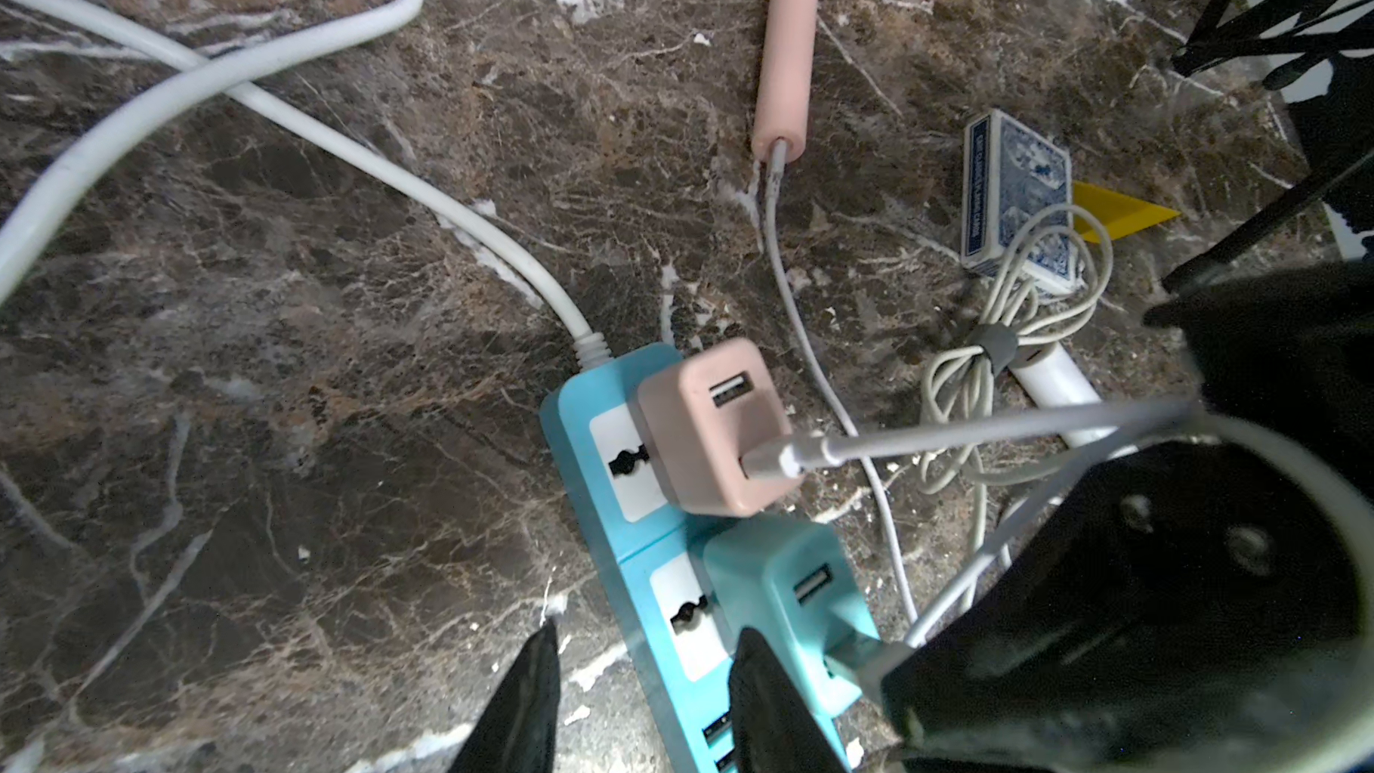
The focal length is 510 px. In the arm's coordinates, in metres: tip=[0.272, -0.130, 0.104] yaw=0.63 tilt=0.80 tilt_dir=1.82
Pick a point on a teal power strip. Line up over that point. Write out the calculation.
Teal power strip: pixel (641, 536)
Going straight down, the gripper lands at: (545, 585)
Offset right in the picture ≈ 0.024 m
Offset up in the picture ≈ 0.016 m
Picture right, in the arm's axes = (cos(yaw), sin(yaw)) = (cos(0.63), sin(0.63)) = (0.808, 0.589)
Picture up, in the arm's axes = (-sin(yaw), cos(yaw)) = (-0.589, 0.808)
Move = offset right × picture right + offset up × picture up = 0.024 × (0.808, 0.589) + 0.016 × (-0.589, 0.808) = (0.010, 0.027) m
Goal = tip + move = (0.272, -0.130) + (0.010, 0.027) = (0.282, -0.103) m
Length of the move = √(0.010² + 0.027²) = 0.029 m
Lined up already (within 0.02 m)? 0.029 ≥ 0.02, so no
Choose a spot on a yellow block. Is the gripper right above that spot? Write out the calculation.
Yellow block: pixel (1125, 214)
Going straight down, the gripper lands at: (545, 585)
Offset right in the picture ≈ 0.335 m
Offset up in the picture ≈ 0.181 m
Picture right, in the arm's axes = (cos(yaw), sin(yaw)) = (cos(0.63), sin(0.63)) = (0.808, 0.589)
Picture up, in the arm's axes = (-sin(yaw), cos(yaw)) = (-0.589, 0.808)
Move = offset right × picture right + offset up × picture up = 0.335 × (0.808, 0.589) + 0.181 × (-0.589, 0.808) = (0.164, 0.344) m
Goal = tip + move = (0.272, -0.130) + (0.164, 0.344) = (0.436, 0.214) m
Length of the move = √(0.164² + 0.344²) = 0.381 m
Lined up (within 0.02 m)? 0.381 ≥ 0.02, so no
